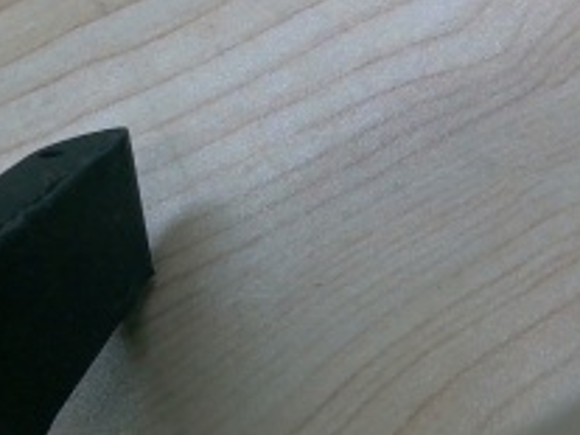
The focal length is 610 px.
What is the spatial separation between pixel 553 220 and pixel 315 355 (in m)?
0.043

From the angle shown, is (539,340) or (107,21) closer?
(539,340)

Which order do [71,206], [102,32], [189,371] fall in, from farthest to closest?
1. [102,32]
2. [189,371]
3. [71,206]

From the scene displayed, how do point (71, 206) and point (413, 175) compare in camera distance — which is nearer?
point (71, 206)

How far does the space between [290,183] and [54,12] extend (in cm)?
5.7

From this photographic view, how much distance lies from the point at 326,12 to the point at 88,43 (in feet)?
0.142

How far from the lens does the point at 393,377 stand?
8.9 centimetres

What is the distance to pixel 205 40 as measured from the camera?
0.367 ft

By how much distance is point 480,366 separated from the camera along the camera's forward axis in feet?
0.288

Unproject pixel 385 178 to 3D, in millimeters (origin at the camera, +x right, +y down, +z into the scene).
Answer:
(16, -6, 99)

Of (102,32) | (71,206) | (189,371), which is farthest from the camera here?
(102,32)

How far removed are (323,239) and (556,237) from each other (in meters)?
0.037

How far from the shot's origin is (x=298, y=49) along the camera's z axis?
0.356 ft

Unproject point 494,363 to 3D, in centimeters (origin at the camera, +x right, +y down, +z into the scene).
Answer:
(3.0, 2.2, 8.7)

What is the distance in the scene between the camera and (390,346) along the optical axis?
0.298ft

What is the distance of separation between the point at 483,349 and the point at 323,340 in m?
0.024

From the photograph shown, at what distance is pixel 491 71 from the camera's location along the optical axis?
0.101 meters

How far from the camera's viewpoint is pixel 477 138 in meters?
0.098

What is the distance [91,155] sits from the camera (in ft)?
0.262

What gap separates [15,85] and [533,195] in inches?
3.60

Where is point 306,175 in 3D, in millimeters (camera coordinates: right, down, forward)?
(3, -7, 101)

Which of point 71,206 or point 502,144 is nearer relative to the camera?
point 71,206

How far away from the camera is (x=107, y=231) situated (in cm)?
8.1
